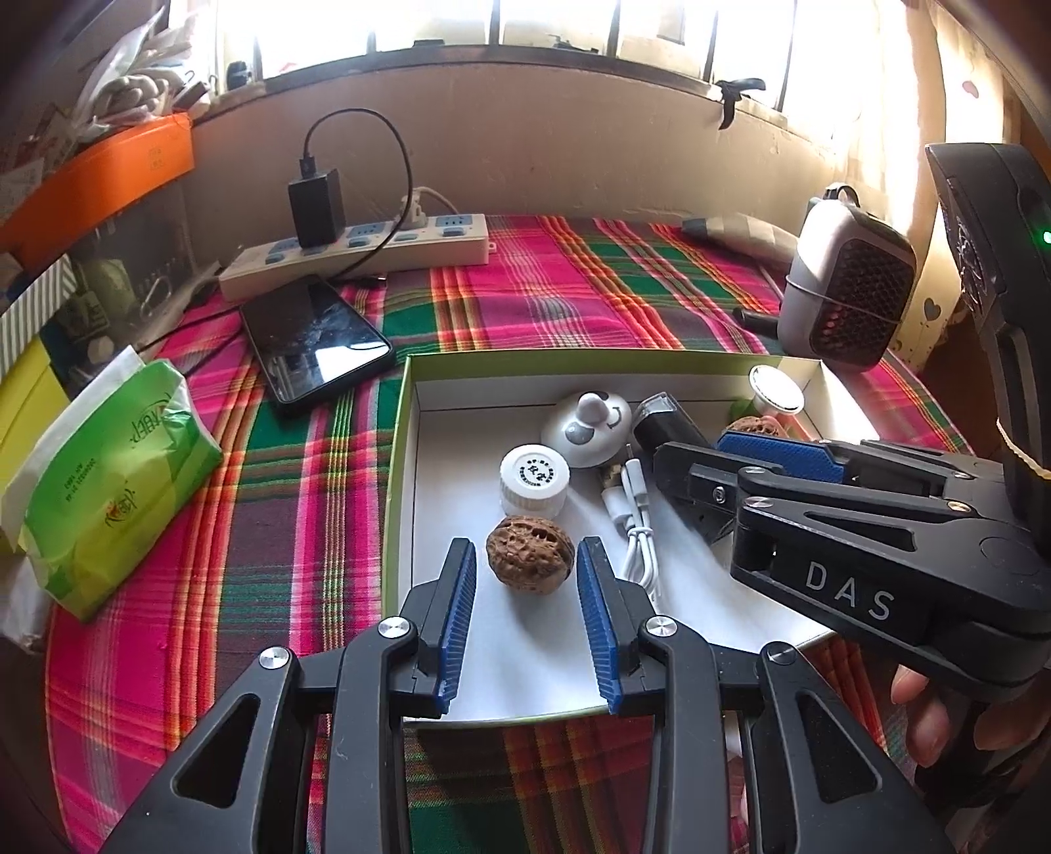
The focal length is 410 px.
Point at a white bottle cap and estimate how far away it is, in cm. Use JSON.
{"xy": [534, 475], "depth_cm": 15.3}
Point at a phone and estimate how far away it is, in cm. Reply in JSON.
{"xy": [316, 335], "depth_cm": 22.7}
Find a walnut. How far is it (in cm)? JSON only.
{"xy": [531, 554], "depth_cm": 12.6}
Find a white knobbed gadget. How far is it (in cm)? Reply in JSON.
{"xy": [588, 427], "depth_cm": 16.9}
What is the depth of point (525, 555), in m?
0.13
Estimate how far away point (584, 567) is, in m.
0.11
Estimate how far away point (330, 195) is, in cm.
26.4
